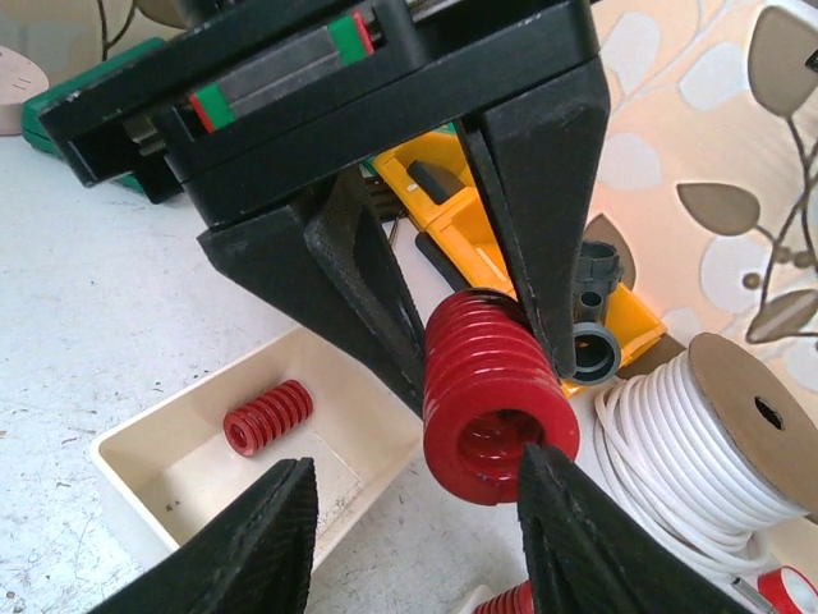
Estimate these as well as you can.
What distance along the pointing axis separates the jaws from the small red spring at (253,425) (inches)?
around 6.5 inches
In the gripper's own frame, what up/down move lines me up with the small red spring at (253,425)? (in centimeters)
12.9 centimeters down
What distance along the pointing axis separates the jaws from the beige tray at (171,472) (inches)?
around 5.4 inches
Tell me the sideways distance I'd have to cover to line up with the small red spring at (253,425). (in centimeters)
9.6 centimeters left
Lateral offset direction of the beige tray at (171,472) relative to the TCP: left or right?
left
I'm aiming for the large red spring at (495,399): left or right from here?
right
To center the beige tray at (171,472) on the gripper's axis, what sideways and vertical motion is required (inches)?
5.5 inches left; 5.6 inches down
